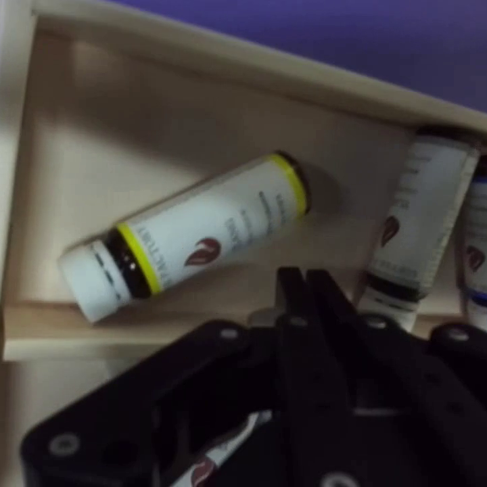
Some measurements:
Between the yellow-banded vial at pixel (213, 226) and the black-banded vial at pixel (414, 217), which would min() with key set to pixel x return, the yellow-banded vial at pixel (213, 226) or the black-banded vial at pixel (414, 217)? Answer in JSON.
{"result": "the yellow-banded vial"}
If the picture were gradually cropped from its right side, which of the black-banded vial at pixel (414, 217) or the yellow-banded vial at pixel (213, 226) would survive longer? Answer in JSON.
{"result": "the yellow-banded vial"}
